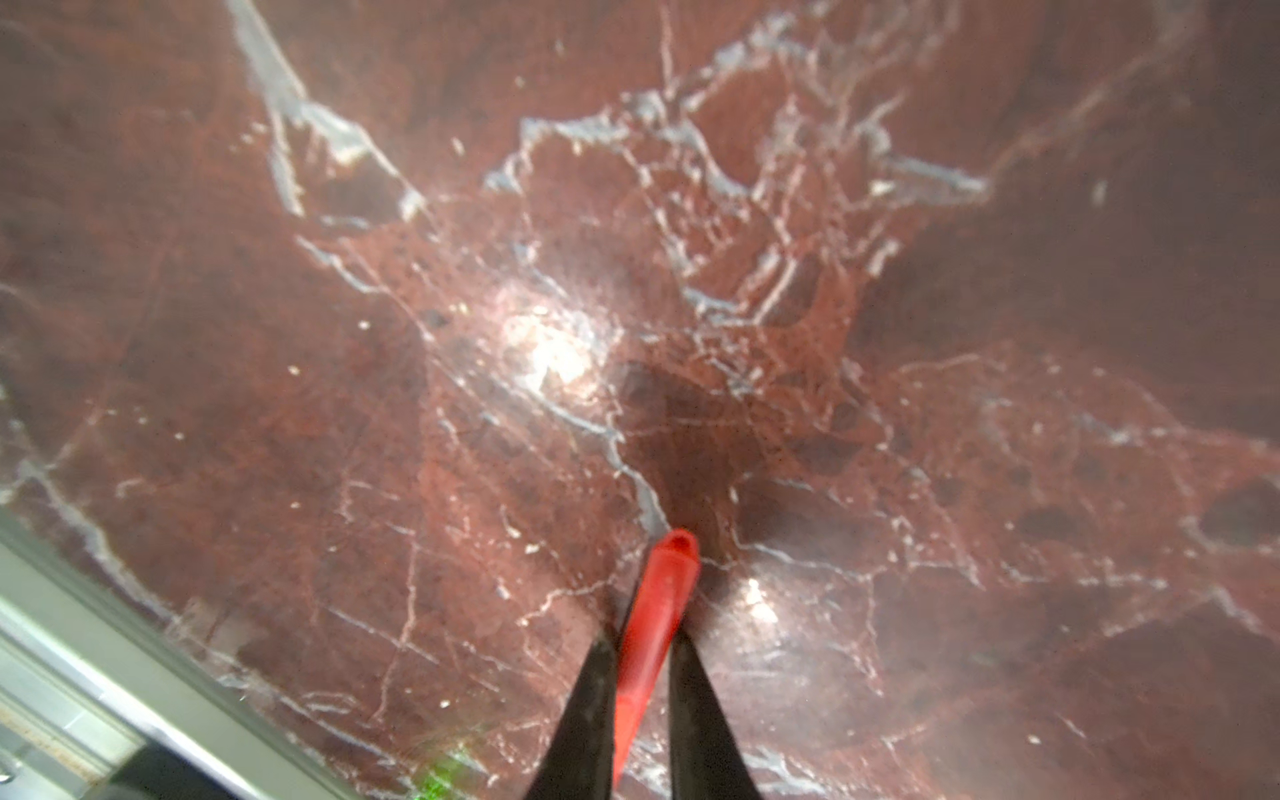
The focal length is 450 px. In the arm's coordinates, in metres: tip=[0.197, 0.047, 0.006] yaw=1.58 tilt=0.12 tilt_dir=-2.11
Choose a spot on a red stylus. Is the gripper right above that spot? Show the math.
Red stylus: pixel (673, 565)
Spot straight below the gripper: (639, 651)
Offset right in the image ≈ 0.007 m
Offset up in the image ≈ 0.025 m
Image right, in the arm's axes = (cos(yaw), sin(yaw)) = (cos(1.58), sin(1.58)) = (-0.009, 1.000)
Image up, in the arm's axes = (-sin(yaw), cos(yaw)) = (-1.000, -0.009)
Move = offset right * image right + offset up * image up = 0.007 * (-0.009, 1.000) + 0.025 * (-1.000, -0.009) = (-0.025, 0.007) m
Target = tip + move = (0.197, 0.047) + (-0.025, 0.007) = (0.172, 0.054) m
Length of the move = sqrt((-0.025)^2 + 0.007^2) = 0.026 m
Lined up (within 0.02 m)? 0.026 >= 0.02, so no
